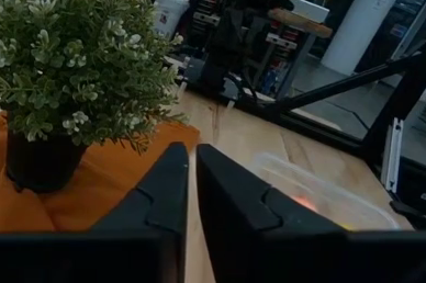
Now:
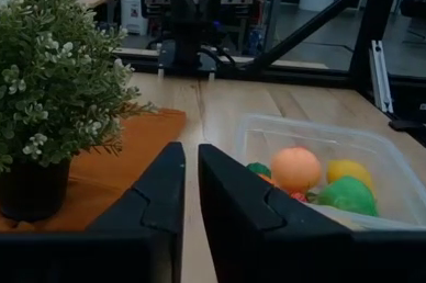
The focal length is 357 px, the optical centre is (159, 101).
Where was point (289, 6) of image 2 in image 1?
[313, 58]
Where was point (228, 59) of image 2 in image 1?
[251, 93]
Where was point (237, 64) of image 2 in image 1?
[258, 100]
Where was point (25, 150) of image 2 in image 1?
[65, 124]
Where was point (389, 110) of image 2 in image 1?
[392, 189]
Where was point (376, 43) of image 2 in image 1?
[397, 121]
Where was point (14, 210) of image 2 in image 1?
[22, 175]
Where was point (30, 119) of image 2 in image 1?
[78, 95]
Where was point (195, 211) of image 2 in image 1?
[191, 229]
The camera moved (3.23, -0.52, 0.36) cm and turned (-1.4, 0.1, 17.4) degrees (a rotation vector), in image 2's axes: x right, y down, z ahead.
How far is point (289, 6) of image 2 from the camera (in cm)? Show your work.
Match in image 1: (313, 58)
Lens distortion: small
With the camera's turn undone = (313, 58) rotated by (1.4, -0.1, -17.4) degrees = (292, 5)
Disparity in x = 292 - 289 = 3 px, too small to triangulate
Depth by eye ≈ 486.5 cm
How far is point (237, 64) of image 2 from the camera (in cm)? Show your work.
Match in image 1: (258, 100)
Lens distortion: small
With the camera's turn undone = (258, 100) rotated by (1.4, -0.1, -17.4) degrees = (251, 62)
Disparity in x = 251 - 237 = 14 px
Pixels from centre = 251 - 159 = 92 px
Depth = (focal length · move right - pixels from centre · move ahead) / disparity = (357 · 3.23 - 92 · 0.36) / 14 = (1153.11 - 33.12) / 14 = 1119.99 / 14 = 80.0 cm
